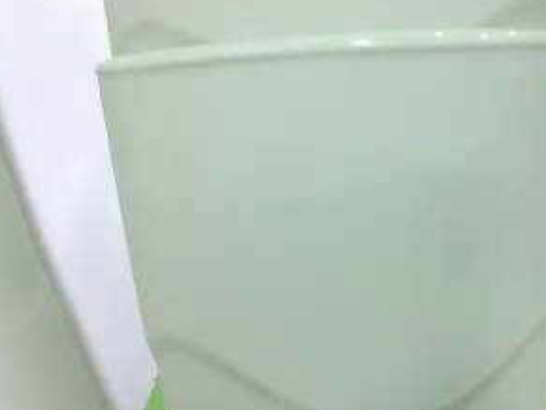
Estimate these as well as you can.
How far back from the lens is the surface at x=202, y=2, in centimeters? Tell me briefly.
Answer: The depth at the surface at x=202, y=2 is 8 centimeters.
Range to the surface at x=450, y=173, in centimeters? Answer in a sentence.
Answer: The range from the camera to the surface at x=450, y=173 is 8 centimeters.
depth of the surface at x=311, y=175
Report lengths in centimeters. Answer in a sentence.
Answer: From the lens, the surface at x=311, y=175 is about 8 centimeters away.
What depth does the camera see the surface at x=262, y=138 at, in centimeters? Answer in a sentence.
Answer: Looking through the camera, the surface at x=262, y=138 is about 8 centimeters away.
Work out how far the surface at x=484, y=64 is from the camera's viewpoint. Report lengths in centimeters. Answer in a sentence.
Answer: In this image, the depth of the surface at x=484, y=64 is roughly 7 centimeters.
